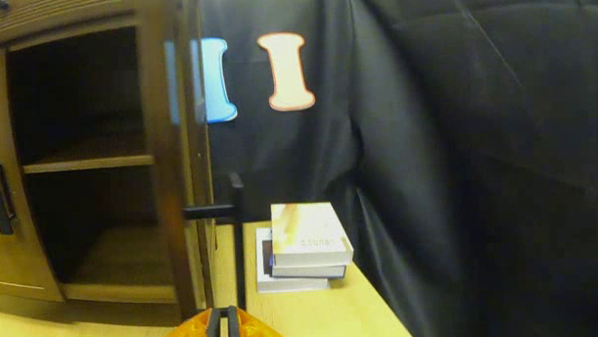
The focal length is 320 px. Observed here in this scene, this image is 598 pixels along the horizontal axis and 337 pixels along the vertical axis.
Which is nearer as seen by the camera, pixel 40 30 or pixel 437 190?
pixel 40 30

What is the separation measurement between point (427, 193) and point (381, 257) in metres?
0.18

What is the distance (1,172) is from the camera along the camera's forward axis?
19.4 cm

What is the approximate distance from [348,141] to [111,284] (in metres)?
0.54

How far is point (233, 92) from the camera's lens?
1.836 ft

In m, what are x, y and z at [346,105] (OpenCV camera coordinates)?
(0.108, -0.153, 0.666)

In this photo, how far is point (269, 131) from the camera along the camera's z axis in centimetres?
59.9

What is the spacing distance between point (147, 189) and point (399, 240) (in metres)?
0.53

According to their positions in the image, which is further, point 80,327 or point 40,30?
point 80,327

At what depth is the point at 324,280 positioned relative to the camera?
0.952 ft

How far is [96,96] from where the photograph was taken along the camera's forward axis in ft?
1.30

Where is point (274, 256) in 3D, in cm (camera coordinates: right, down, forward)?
(-1.9, 8.5, 25.9)

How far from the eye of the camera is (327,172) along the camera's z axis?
0.66 meters

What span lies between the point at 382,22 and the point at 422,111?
245 mm

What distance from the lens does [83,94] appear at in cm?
38.6

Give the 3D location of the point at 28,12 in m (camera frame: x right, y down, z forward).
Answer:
(-0.224, -0.167, 0.166)

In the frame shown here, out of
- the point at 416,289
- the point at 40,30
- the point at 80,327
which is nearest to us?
the point at 40,30

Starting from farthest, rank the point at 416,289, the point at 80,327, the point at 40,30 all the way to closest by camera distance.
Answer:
1. the point at 416,289
2. the point at 80,327
3. the point at 40,30

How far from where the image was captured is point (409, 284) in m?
0.62

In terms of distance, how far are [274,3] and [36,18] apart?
51.6cm

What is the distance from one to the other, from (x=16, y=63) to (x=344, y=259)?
0.38m

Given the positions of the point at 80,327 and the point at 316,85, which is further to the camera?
the point at 316,85

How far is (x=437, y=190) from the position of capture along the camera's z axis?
2.060 feet
